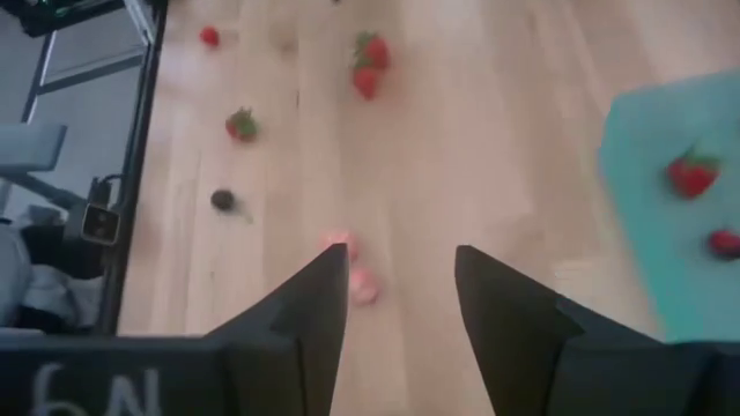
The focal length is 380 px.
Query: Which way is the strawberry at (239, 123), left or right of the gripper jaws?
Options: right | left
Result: left
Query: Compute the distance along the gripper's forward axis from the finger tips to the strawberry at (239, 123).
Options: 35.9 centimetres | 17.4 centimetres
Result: 35.9 centimetres
